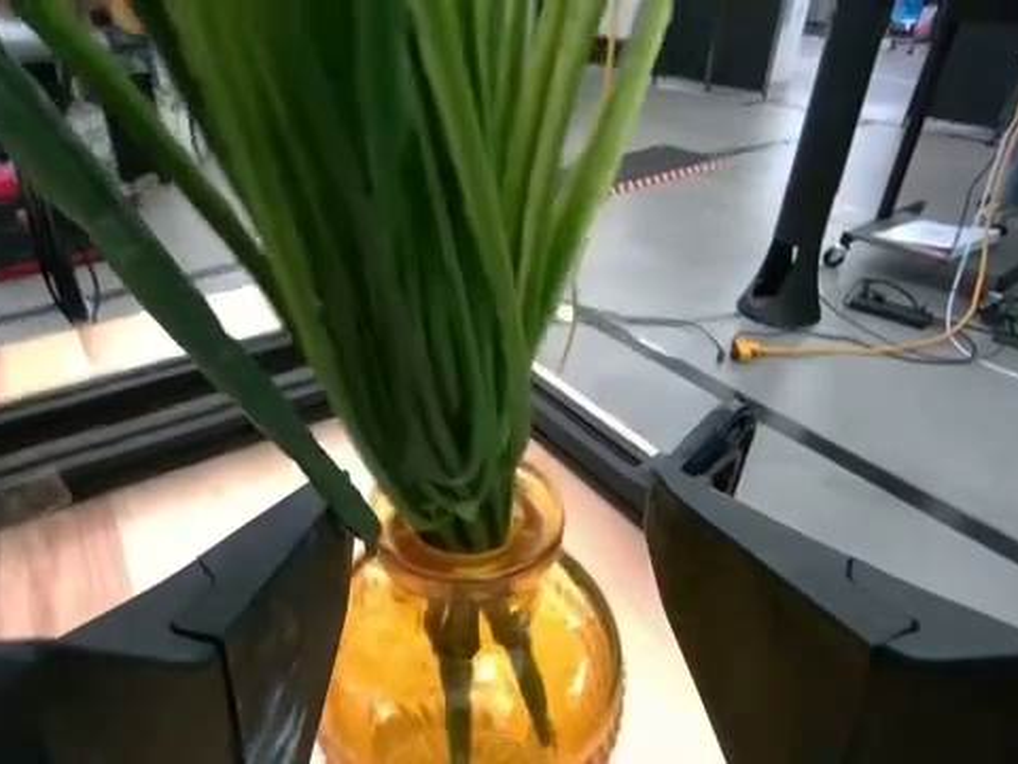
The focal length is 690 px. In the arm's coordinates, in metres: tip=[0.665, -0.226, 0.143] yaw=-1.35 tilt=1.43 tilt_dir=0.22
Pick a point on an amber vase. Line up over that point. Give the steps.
Amber vase: pixel (478, 667)
Spot straight below the gripper: below the picture
Gap right in the picture ≈ -0.005 m
Gap up in the picture ≈ -0.017 m, ignoring height (the point only appears above the landing spot because of the viewpoint)
Picture right, in the arm's axes = (cos(yaw), sin(yaw)) = (cos(-1.35), sin(-1.35)) = (0.219, -0.976)
Picture up, in the arm's axes = (-sin(yaw), cos(yaw)) = (0.976, 0.219)
Move = gap right × picture right + gap up × picture up = -0.005 × (0.219, -0.976) + (-0.017) × (0.976, 0.219) = (-0.018, 0.001) m
Goal = tip + move = (0.665, -0.226) + (-0.018, 0.001) = (0.647, -0.225) m
Distance to move = √((-0.018)² + 0.001²) = 0.018 m
Lined up before the move (within 0.02 m)? 0.018 < 0.02, so yes
